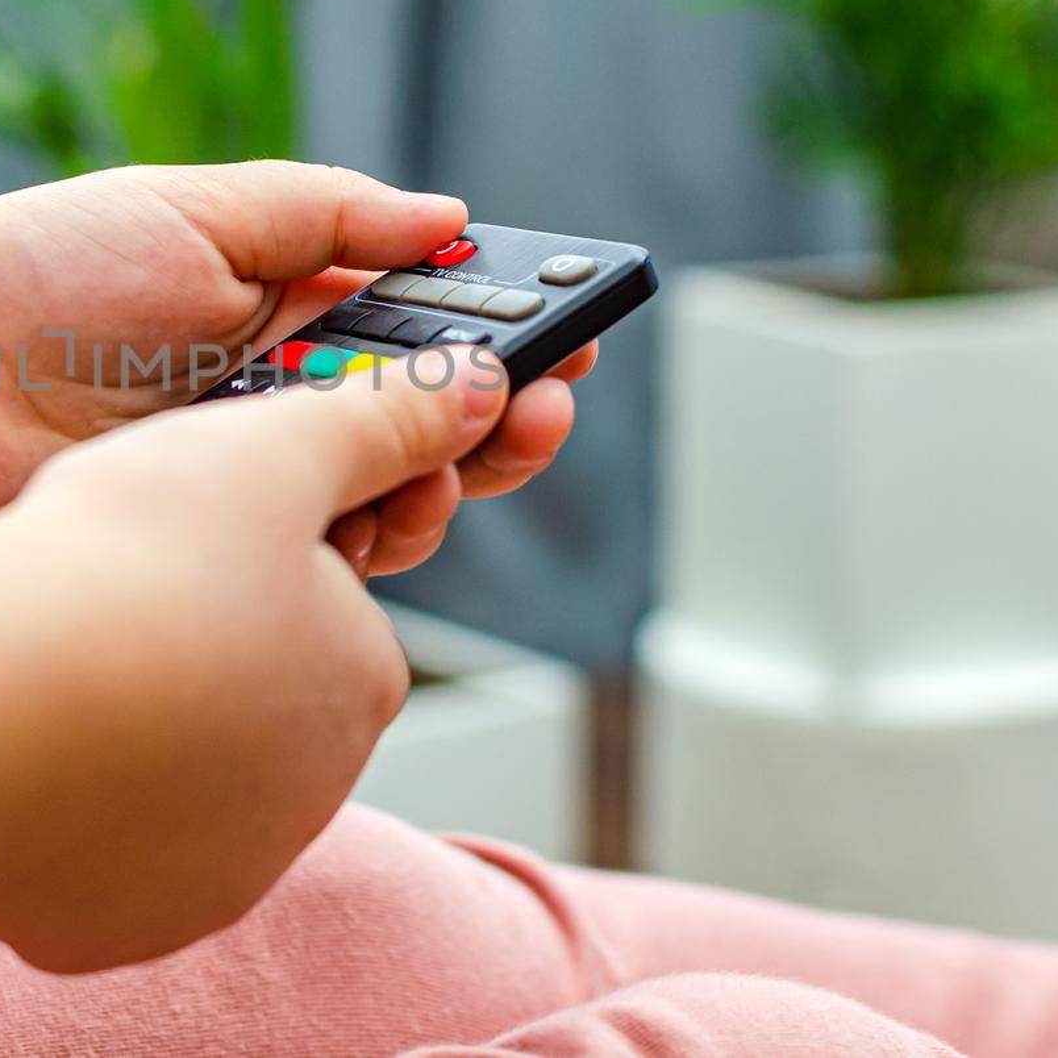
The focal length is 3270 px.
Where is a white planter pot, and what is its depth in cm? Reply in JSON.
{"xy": [896, 603], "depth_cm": 209.1}
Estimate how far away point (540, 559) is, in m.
2.80
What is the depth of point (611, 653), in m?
2.83
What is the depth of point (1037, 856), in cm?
208.1
